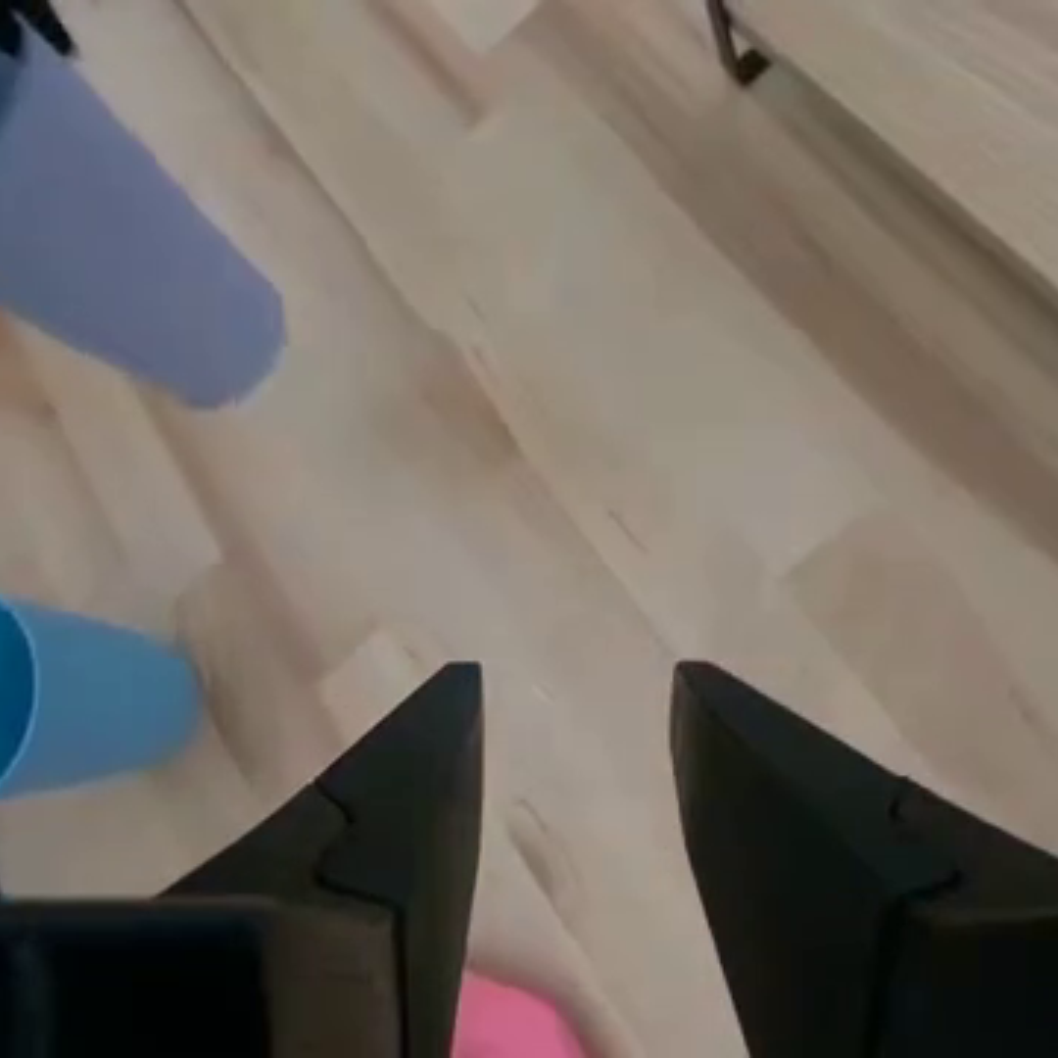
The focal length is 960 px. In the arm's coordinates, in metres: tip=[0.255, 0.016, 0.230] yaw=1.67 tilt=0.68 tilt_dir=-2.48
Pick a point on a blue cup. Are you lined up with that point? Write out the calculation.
Blue cup: pixel (42, 700)
Going straight down, the gripper lands at: (814, 722)
Gap right in the picture ≈ -0.249 m
Gap up in the picture ≈ 0.008 m
Picture right, in the arm's axes = (cos(yaw), sin(yaw)) = (cos(1.67), sin(1.67)) = (-0.099, 0.995)
Picture up, in the arm's axes = (-sin(yaw), cos(yaw)) = (-0.995, -0.099)
Move = gap right * picture right + gap up * picture up = -0.249 * (-0.099, 0.995) + 0.008 * (-0.995, -0.099) = (0.017, -0.249) m
Target = tip + move = (0.255, 0.016) + (0.017, -0.249) = (0.272, -0.233) m
Distance to move = sqrt(0.017^2 + (-0.249)^2) = 0.250 m
Lined up (within 0.02 m)? 0.250 >= 0.02, so no
